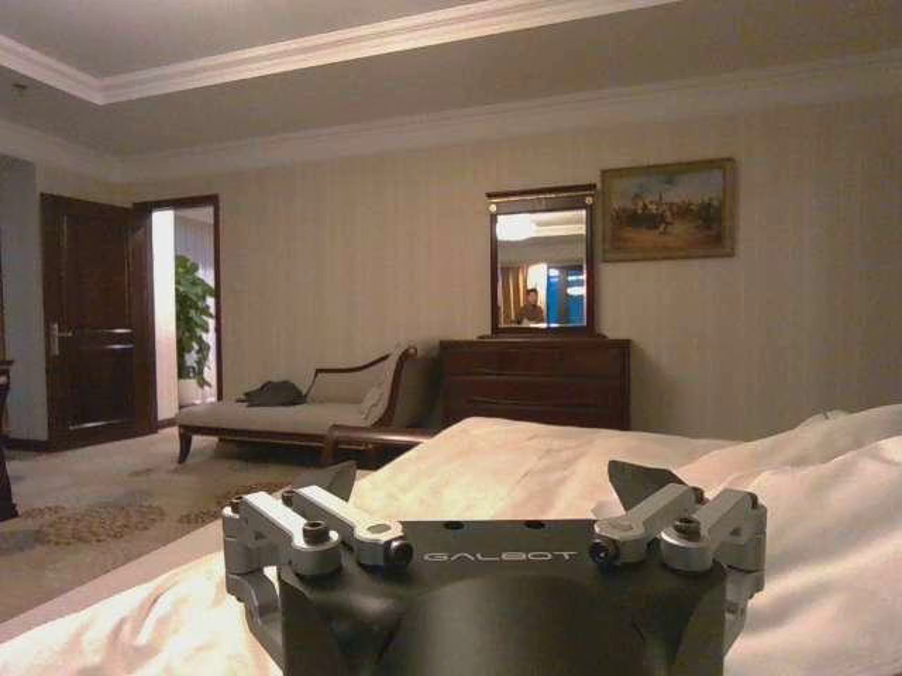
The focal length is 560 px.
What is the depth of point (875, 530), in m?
0.396
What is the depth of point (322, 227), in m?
4.156
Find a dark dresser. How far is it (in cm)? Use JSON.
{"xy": [555, 380], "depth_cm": 322.9}
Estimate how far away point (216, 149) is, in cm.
441.8
